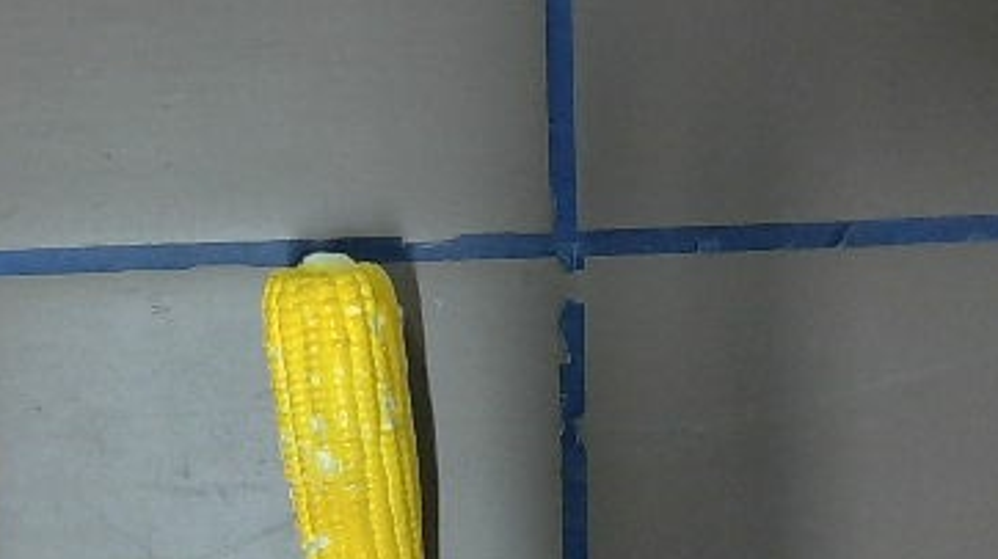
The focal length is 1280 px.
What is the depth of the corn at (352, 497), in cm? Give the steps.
True size ≈ 4.6 cm
Edges: (293, 505), (419, 490)
Apparent size = √((419 − 293)² + (505 − 490)²) = 127 px
Distance = focal length × true size ÷ apparent size = 1280 × 4.6 ÷ 127 = 46.4 cm
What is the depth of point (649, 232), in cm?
48.6
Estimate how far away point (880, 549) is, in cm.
49.7
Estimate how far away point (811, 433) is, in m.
0.493
